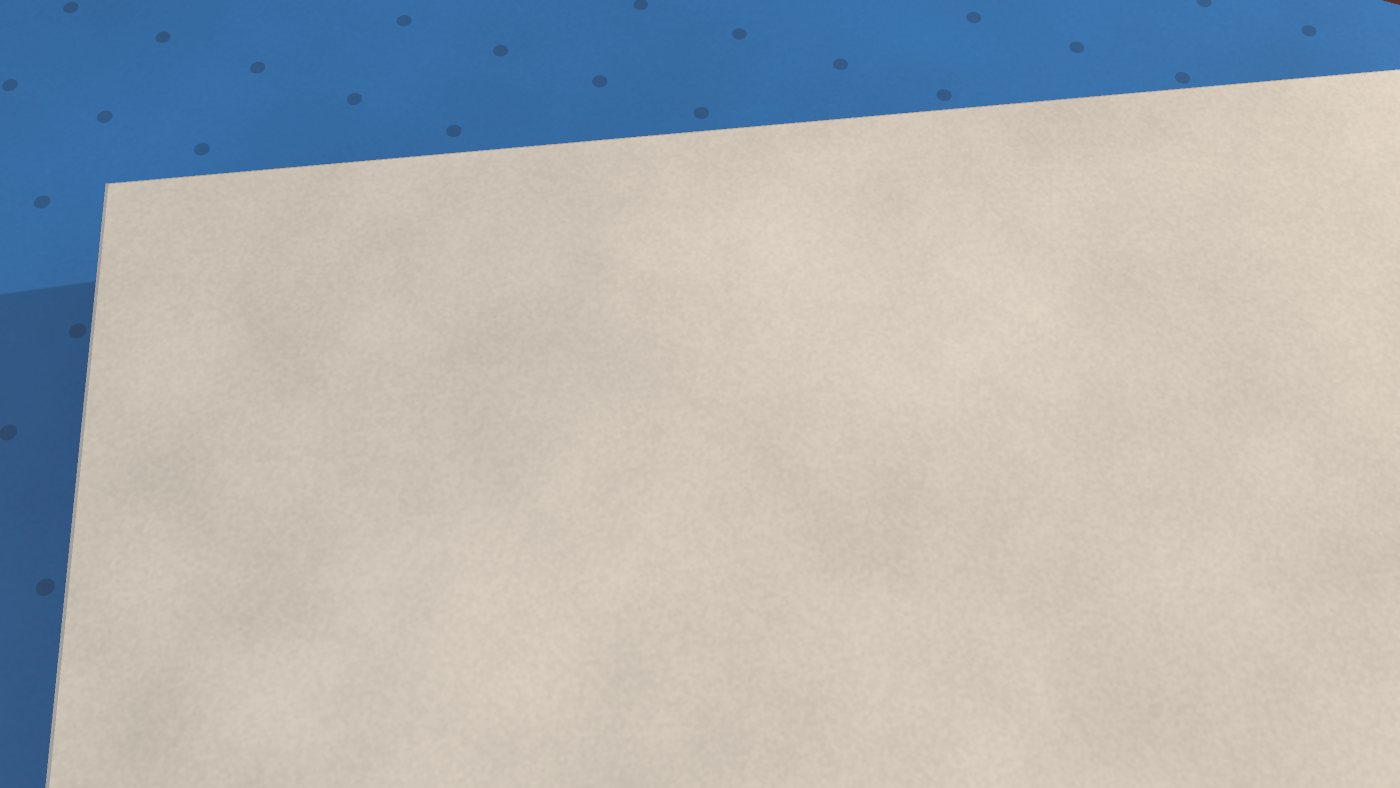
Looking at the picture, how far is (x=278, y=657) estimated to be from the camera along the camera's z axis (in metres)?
0.170

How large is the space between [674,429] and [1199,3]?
0.141 meters

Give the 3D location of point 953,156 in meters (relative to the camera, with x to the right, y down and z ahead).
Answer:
(0.038, -0.036, 0.206)

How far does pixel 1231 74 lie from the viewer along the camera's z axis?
24.6 centimetres

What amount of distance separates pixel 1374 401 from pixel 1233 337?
0.020m

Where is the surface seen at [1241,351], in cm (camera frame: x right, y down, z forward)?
(7.6, -0.6, 19.1)

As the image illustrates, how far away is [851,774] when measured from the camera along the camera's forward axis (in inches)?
6.46

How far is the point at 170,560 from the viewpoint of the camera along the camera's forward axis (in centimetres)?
17.6

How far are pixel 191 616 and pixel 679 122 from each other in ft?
0.388

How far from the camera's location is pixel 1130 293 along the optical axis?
195 millimetres

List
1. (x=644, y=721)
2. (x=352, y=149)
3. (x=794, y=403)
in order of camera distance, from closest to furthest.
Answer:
(x=644, y=721)
(x=794, y=403)
(x=352, y=149)

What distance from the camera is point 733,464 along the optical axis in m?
0.183

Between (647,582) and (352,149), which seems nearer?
(647,582)

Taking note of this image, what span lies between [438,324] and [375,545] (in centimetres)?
3.3

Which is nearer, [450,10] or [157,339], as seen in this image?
[157,339]

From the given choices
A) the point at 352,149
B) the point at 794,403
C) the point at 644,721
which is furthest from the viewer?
the point at 352,149

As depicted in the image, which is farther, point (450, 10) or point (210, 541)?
point (450, 10)

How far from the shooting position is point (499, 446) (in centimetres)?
18.4

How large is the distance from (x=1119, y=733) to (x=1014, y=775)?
0.014 m

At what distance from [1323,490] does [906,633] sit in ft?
0.197

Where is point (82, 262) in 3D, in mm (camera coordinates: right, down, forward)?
(-102, -22, 226)

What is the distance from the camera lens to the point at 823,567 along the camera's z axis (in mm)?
176

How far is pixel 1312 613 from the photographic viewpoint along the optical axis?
17.4 cm
